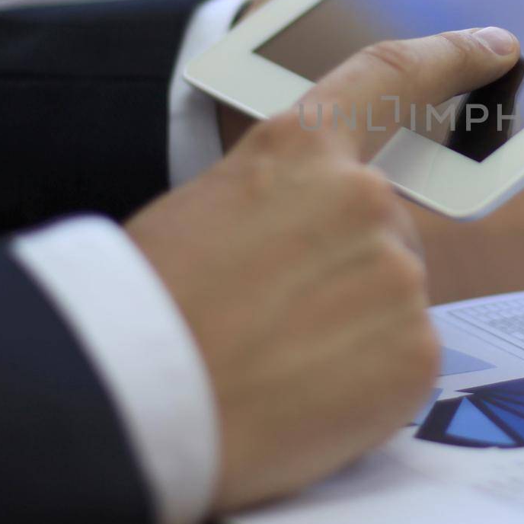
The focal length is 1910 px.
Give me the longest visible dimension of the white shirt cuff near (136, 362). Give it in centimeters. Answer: Looks like 9.5 centimeters.
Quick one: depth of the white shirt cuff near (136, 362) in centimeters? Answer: Its depth is about 55.5 centimeters.
